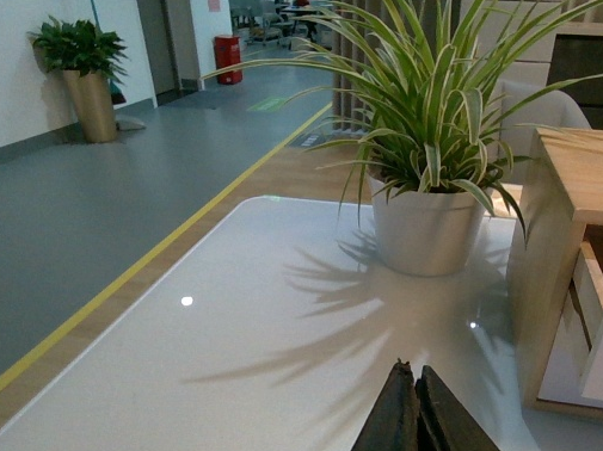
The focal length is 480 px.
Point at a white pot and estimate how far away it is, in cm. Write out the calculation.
Pixel: (425, 232)
Opposite edges: (375, 223), (474, 239)
Size in the image = sqrt((474 - 375)**2 + (239 - 223)**2) = 100 px
Physical size ~ 13.8 cm
Distance = focal length * physical size / size in the image = 480 * 13.8 / 100 = 66.2 cm
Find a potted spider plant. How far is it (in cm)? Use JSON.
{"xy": [431, 117], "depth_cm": 55.1}
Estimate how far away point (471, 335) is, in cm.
56.5
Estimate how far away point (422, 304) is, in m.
0.62
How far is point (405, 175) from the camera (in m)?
0.61
